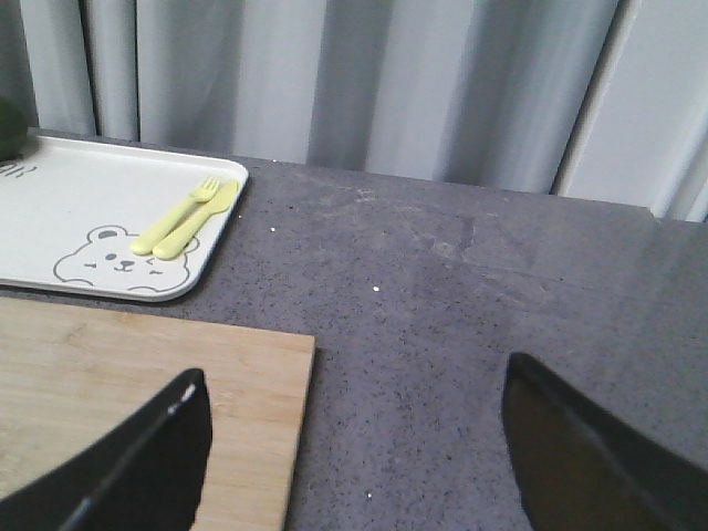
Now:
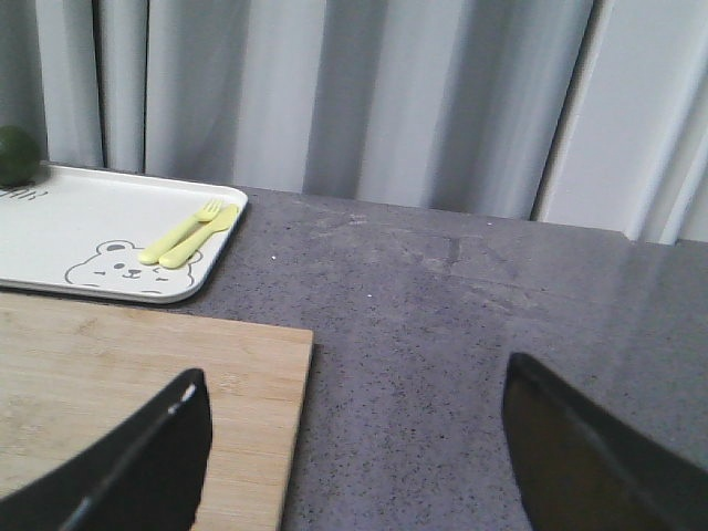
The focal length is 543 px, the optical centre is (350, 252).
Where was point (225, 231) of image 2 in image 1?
[223, 213]
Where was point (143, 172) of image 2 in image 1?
[138, 139]
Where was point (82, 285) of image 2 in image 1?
[71, 281]
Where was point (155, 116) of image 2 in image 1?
[148, 81]
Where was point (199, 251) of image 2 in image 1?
[196, 238]
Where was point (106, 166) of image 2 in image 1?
[99, 133]
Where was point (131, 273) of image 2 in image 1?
[123, 266]
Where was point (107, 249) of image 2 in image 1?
[99, 236]
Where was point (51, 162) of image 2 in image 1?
[40, 129]
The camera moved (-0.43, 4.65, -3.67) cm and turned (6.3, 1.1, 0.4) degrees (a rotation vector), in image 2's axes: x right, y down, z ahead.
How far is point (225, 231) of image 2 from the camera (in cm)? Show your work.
Same point in image 1: (223, 213)
Lens distortion: small
Corrected for the turn = (223, 213) rotated by (-6.3, -1.1, -0.4) degrees = (212, 274)
Shift in y = 274 − 231 = 43 px
Pixels from centre = 274 − 252 = 22 px
Depth = (focal length × move down − pixels from centre × move ahead) ÷ shift = (543 × 4.65 − 22 × (-3.67)) ÷ 43 = (2524.95 − (-80.74)) ÷ 43 = 2605.69 ÷ 43 = 60.6 cm
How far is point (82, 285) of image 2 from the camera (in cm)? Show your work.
Same point in image 1: (71, 281)
Lens distortion: small
Corrected for the turn = (71, 281) rotated by (-6.3, -1.1, -0.4) degrees = (55, 344)
Shift in y = 344 − 285 = 59 px
Pixels from centre = 344 − 252 = 92 px
Depth = (focal length × move down − pixels from centre × move ahead) ÷ shift = (543 × 4.65 − 92 × (-3.67)) ÷ 59 = (2524.95 − (-337.64)) ÷ 59 = 2862.59 ÷ 59 = 48.5 cm
